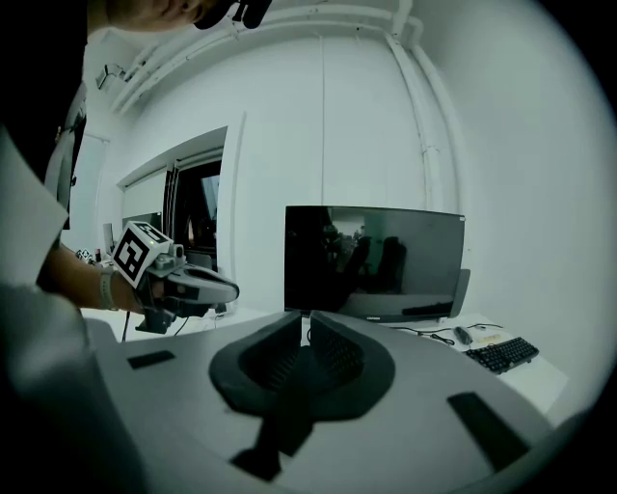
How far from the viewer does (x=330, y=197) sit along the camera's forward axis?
0.654m

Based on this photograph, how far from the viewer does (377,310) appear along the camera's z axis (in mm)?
431

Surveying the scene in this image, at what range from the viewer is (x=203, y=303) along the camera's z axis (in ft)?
0.560

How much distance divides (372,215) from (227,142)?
88.5cm

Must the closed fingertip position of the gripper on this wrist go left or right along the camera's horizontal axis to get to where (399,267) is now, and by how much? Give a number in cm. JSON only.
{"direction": "right", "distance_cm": 29.4}

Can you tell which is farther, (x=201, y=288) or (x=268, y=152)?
(x=268, y=152)

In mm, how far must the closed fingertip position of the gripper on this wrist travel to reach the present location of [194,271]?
212

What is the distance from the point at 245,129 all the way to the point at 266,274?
837mm

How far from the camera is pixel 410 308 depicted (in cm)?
40.9

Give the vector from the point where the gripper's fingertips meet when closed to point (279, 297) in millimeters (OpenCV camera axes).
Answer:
(-144, 232, 605)

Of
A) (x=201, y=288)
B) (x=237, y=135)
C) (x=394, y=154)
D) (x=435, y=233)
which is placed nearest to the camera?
(x=201, y=288)

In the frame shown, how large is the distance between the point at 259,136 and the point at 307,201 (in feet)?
1.541

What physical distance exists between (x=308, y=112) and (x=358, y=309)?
37.68 inches

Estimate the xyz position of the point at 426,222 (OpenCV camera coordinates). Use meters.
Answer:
(0.373, -0.062, 0.385)

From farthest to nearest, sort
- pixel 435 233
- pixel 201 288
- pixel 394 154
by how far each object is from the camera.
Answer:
pixel 394 154 > pixel 435 233 > pixel 201 288

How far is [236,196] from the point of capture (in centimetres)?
71.8

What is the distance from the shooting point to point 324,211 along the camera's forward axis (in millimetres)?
444

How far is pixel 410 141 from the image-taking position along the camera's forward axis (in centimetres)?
57.7

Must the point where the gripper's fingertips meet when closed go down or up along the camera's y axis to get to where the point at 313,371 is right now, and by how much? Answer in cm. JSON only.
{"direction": "down", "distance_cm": 31.0}

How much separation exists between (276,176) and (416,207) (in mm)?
710

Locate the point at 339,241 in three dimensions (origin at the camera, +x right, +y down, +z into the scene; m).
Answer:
(0.097, -0.001, 0.443)

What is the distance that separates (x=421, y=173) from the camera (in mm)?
583

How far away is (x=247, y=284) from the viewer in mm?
739

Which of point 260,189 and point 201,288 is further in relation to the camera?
point 260,189

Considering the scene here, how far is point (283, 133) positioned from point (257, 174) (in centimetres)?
25.9

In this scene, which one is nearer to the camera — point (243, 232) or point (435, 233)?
point (435, 233)

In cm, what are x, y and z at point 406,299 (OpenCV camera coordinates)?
(32.4, 19.1, 41.1)
